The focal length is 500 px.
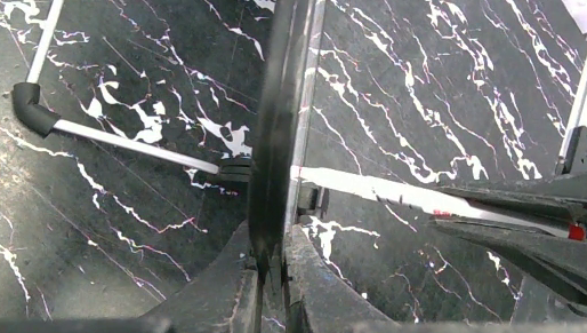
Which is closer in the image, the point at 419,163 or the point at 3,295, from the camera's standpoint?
the point at 3,295

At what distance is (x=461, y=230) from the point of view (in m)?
0.212

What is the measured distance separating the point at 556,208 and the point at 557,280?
36mm

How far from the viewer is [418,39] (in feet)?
1.378

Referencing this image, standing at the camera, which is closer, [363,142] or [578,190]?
[578,190]

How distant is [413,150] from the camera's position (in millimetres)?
384

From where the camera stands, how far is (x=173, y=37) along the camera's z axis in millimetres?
278

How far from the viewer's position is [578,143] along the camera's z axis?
0.548m

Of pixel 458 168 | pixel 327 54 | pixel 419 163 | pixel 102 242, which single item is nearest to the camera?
pixel 102 242

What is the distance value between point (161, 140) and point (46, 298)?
0.095 meters

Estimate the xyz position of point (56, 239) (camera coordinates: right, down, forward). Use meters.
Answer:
(-0.107, 0.033, 0.218)

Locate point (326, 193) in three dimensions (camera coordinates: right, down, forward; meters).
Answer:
(0.021, 0.018, 0.317)

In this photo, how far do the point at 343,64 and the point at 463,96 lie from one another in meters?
0.143

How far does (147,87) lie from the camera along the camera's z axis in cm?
26.2

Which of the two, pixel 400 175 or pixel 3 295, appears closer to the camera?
pixel 3 295

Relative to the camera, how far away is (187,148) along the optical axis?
0.879ft

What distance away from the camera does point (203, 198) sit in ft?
0.877

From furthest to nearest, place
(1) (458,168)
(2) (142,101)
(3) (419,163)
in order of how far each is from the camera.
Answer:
(1) (458,168) → (3) (419,163) → (2) (142,101)

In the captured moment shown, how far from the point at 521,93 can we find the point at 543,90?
0.048 m

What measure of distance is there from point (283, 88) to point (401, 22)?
1.149 ft

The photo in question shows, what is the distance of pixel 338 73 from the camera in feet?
1.155

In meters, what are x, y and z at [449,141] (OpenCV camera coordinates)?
(0.130, -0.021, 0.415)

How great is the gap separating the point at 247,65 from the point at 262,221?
0.222 m
